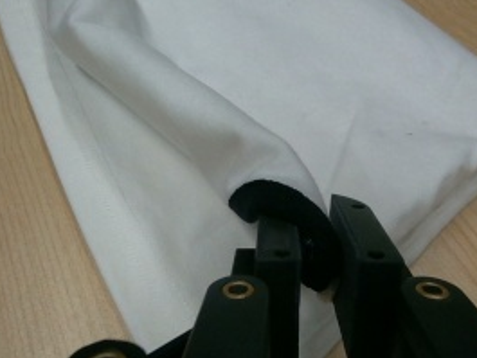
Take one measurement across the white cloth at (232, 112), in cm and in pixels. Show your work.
Actual size ≈ 19.9 cm
Endpoints: (58, 172), (450, 38)
Size in pixels = √((450 − 58)² + (172 − 38)²) = 414 px
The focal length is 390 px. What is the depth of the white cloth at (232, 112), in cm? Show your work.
Distance = focal length × actual size / size in pixels = 390 × 19.9 / 414 = 18.7 cm
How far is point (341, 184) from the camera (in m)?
0.144
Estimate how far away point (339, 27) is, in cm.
20.5
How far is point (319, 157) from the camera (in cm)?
15.8
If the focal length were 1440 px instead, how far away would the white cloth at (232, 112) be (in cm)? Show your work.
Distance = focal length × actual size / size in pixels = 1440 × 19.9 / 414 = 69.2 cm
